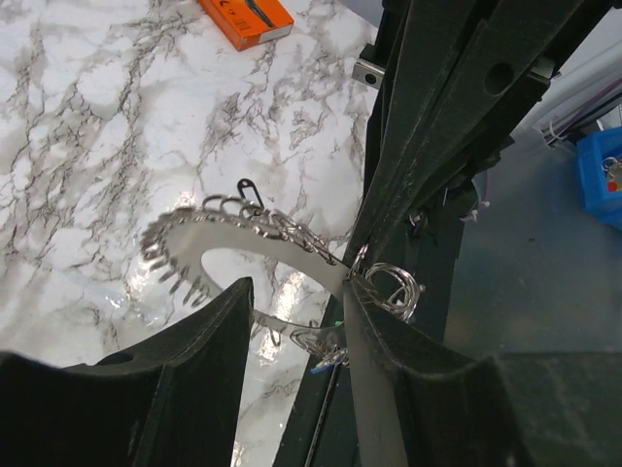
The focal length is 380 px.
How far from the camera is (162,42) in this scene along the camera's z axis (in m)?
0.472

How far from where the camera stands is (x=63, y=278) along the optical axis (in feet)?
1.108

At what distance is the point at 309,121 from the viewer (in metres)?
0.522

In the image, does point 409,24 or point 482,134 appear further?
point 482,134

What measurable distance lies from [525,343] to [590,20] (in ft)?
1.641

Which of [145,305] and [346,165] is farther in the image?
[346,165]

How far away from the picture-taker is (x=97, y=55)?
16.89 inches

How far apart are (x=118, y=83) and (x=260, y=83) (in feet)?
0.577

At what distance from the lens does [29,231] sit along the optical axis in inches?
13.41

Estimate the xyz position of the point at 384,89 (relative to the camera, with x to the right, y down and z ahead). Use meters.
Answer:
(0.031, -0.064, 0.164)

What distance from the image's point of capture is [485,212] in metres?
0.597

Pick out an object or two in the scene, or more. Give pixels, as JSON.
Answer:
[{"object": "keyring", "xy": [244, 234]}]

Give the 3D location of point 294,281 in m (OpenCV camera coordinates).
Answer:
(-0.021, 0.049, 0.427)

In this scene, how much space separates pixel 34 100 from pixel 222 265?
25.3 cm

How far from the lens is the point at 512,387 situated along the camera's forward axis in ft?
0.103

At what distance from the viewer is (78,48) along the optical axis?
16.66 inches

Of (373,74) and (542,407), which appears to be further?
(373,74)

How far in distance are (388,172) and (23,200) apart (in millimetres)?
362
